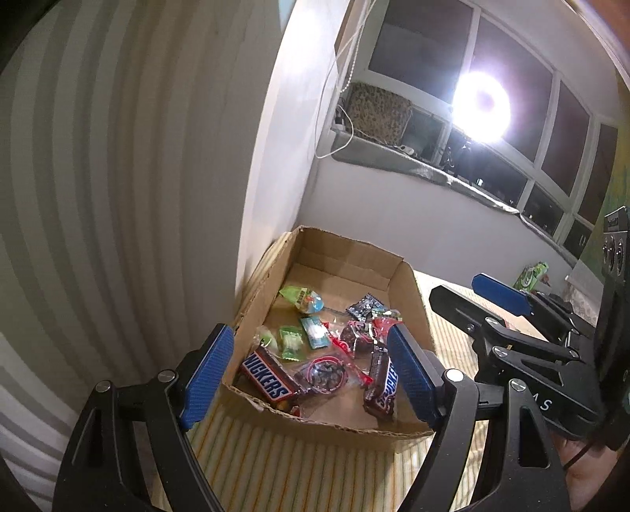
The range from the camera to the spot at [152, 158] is 6.4 inches.
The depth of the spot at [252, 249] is 10.6 inches.
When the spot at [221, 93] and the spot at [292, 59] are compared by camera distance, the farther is the spot at [292, 59].
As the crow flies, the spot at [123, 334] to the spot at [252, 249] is 8.2 inches.
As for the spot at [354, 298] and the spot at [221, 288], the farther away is the spot at [354, 298].
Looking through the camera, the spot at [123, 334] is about 9.0 inches away.
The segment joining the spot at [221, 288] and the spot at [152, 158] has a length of 5.5 inches.
